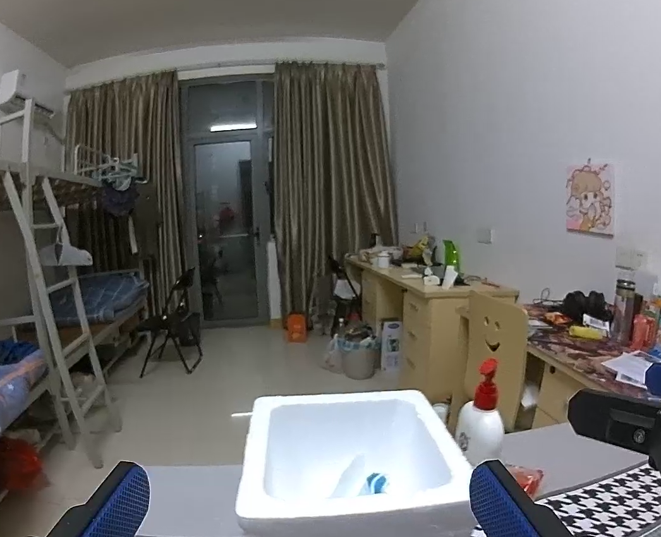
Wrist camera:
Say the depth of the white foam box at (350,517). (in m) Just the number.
0.209
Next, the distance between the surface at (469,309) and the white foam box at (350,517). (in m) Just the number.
1.312
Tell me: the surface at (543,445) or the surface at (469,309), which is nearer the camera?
surface at (543,445)
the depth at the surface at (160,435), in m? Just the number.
1.812
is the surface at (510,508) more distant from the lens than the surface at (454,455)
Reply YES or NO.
NO
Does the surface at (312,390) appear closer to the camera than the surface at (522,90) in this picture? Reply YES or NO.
NO
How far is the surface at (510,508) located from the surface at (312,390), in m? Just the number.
2.474
